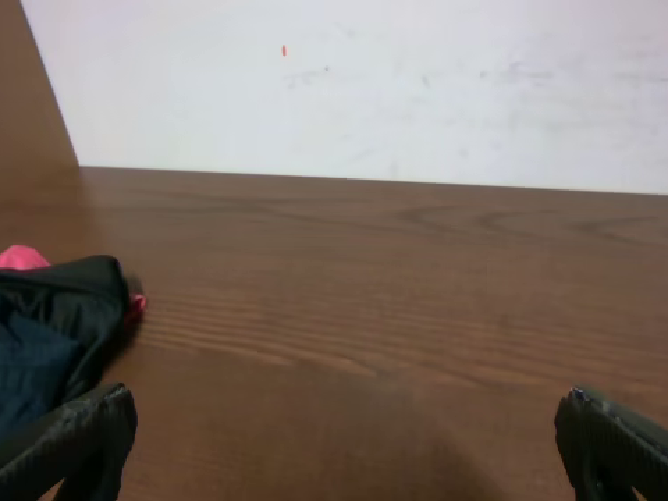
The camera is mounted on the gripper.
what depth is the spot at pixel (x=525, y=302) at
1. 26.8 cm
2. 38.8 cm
2.
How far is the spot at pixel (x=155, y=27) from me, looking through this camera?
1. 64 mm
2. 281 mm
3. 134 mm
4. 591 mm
4.
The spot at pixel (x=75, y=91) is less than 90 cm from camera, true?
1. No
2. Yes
2.
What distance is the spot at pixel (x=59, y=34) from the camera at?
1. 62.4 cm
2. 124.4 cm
1.
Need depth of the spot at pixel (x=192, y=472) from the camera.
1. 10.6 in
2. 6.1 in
1.
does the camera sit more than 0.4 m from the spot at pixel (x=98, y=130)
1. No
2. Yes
2.
